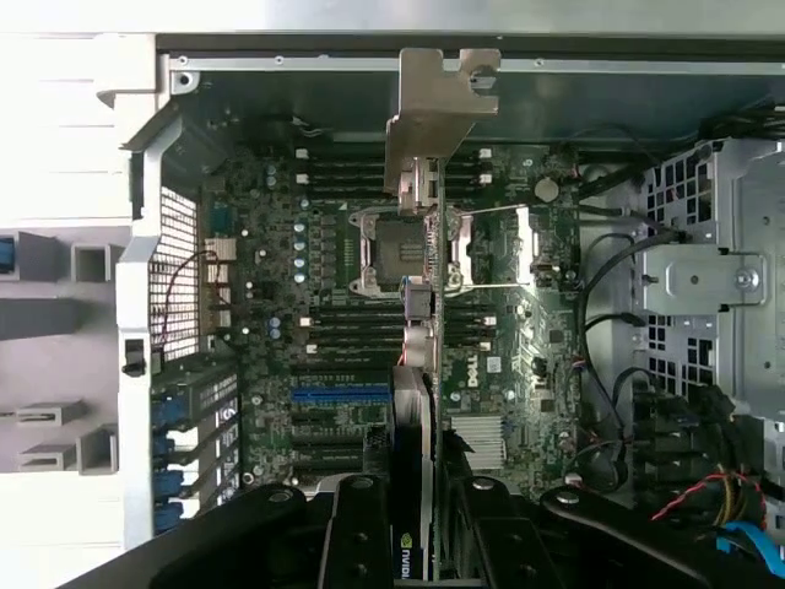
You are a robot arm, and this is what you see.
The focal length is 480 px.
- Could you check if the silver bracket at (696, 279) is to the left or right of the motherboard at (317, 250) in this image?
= right
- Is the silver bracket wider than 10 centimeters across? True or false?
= false
